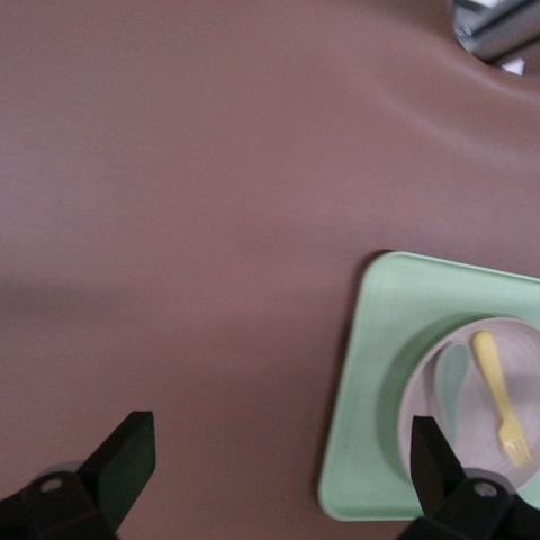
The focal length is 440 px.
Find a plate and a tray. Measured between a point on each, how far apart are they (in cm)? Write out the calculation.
Plate: pixel (533, 365), depth ~ 45.0 cm
Tray: pixel (415, 297), depth ~ 41.5 cm
Gap across the image ~ 15.0 cm
Depth gap = 45.0 - 41.5 = 3.5 cm
Distance = sqrt(gap across the image**2 + depth gap**2) = sqrt(15.0**2 + 3.5**2) = 15.4 cm
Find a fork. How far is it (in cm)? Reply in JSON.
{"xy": [511, 433], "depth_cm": 44.5}
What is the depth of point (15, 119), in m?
0.31
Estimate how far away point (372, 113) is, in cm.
38.1
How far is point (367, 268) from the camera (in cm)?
39.8
